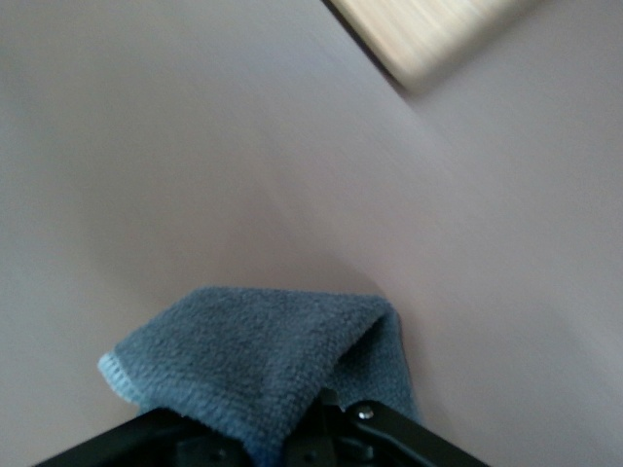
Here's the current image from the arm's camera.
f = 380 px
Input: Looking at this photo, what's the depth of point column 340, row 97?
Output: 163 mm
Input: Camera distance of the cloth near column 261, row 355?
Output: 111 mm
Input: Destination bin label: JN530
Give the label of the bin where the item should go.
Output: Bin JN530
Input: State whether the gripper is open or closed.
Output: The gripper is closed on the item it's holding.
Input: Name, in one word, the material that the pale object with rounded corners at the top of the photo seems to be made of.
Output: Wood
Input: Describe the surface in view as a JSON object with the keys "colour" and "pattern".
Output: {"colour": "light grey", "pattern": "plain"}
